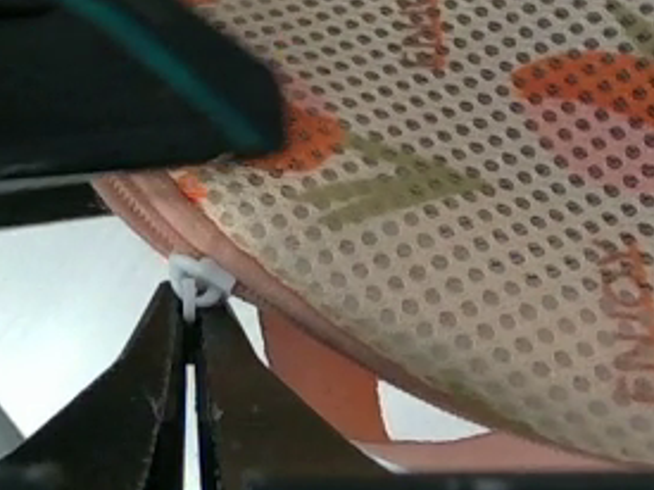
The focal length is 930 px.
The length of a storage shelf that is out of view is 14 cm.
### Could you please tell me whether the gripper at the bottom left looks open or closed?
The gripper looks closed, or nearly so, with its tips together at the small white loop.

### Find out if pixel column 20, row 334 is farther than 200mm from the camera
yes

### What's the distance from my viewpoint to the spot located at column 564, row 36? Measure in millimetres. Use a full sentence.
The spot located at column 564, row 36 is at a depth of 142mm.

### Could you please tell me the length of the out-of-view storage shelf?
The out-of-view storage shelf is 14 cm long.

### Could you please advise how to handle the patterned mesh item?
Gently, without snagging the mesh

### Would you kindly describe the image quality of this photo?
Soft and slightly blurry

